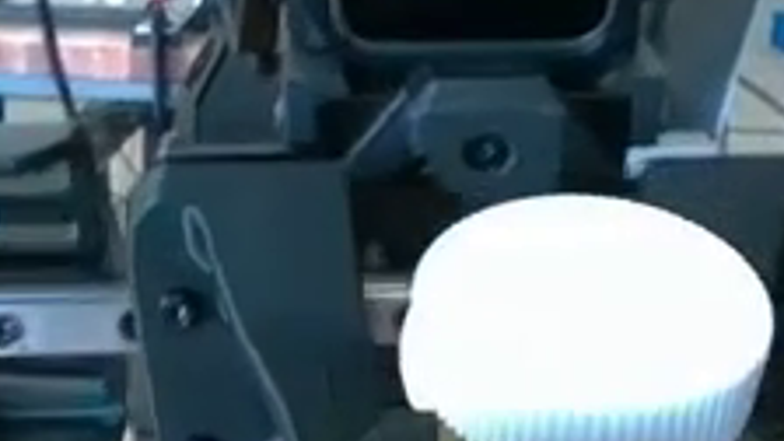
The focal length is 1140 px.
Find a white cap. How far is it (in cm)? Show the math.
Position in the image: (589, 313)
Edges: (411, 303), (761, 373)
Span in the image = sqrt((761 - 411)^2 + (373 - 303)^2) = 357 px
Real span: about 2.7 cm
Depth = focal length * real span / span in the image = 1140 * 2.7 / 357 = 8.6 cm
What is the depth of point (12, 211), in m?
0.184
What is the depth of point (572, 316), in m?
0.087
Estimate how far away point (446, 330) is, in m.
0.087
